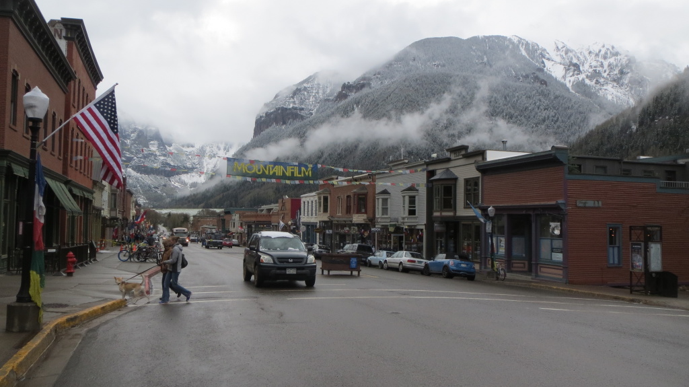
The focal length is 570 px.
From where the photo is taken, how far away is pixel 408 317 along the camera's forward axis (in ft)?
40.2

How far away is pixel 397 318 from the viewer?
12.1 meters

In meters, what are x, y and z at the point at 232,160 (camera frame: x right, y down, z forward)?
(-5.99, -1.76, 30.50)

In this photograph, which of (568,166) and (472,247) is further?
(472,247)

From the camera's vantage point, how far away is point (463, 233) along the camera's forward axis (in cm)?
3856

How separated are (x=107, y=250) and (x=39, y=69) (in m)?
30.1

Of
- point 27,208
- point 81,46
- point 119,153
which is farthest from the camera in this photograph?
point 81,46

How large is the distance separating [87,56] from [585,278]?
3061 cm

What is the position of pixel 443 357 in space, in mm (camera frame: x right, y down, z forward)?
(1434, 2373, 8250)

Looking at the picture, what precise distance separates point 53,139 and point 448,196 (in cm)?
2487

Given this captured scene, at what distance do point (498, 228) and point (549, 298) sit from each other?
41.4ft

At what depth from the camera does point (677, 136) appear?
7475cm

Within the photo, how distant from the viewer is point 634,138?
79.4 m

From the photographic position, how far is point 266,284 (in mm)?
19828

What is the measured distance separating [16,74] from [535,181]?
74.7 feet

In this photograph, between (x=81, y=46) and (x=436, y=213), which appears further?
(x=436, y=213)

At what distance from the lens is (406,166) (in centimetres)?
4709

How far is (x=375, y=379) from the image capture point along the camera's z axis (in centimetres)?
702

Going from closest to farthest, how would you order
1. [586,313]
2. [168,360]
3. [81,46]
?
[168,360]
[586,313]
[81,46]

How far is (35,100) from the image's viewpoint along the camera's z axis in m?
9.86

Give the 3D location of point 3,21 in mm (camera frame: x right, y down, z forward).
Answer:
(-10899, -5476, 18219)

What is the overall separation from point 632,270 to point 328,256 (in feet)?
41.5

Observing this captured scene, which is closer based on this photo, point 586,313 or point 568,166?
point 586,313
